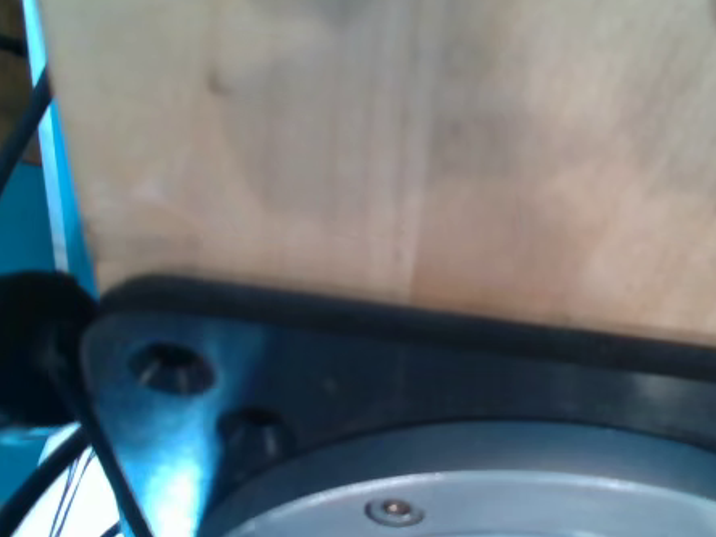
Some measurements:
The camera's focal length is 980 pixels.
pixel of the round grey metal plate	(571, 507)
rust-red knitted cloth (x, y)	Not in view.
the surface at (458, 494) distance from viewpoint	13.5 cm.
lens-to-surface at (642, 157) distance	11.2 cm.
